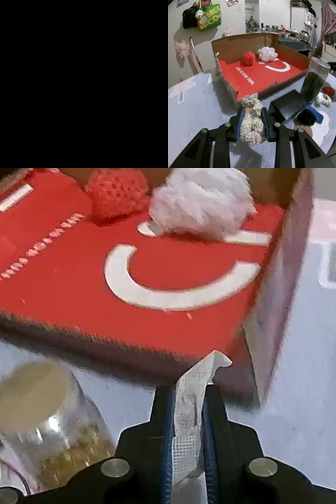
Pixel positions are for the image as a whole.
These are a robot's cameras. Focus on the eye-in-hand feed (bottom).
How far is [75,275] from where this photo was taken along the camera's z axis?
0.32m

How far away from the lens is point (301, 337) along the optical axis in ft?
0.75

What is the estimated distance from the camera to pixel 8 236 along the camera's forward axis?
15.18 inches

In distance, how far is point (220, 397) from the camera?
0.11 metres

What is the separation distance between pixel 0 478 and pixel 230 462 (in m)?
0.15

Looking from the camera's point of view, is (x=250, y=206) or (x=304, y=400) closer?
(x=304, y=400)

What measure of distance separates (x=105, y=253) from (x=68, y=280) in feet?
0.16

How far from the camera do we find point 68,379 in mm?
135

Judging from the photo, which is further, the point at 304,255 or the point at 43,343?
the point at 304,255

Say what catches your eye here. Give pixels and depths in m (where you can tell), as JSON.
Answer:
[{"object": "red yarn ball", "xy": [118, 193], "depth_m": 0.360}, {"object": "white mesh pouf", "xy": [206, 198]}, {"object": "thin white mesh cloth", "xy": [191, 405]}, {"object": "cork-lidded jar", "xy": [51, 429], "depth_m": 0.122}]

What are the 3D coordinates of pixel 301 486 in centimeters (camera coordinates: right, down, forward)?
(2.9, 3.4, 7.1)

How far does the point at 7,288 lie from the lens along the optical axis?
0.32m

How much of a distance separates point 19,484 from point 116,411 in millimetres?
74

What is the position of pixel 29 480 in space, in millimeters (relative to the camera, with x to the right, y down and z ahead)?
(-79, 84, 184)

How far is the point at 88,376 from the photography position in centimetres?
23.4

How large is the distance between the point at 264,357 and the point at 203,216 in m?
0.17

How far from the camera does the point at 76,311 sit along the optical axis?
0.28 meters

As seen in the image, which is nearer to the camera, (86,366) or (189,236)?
(86,366)
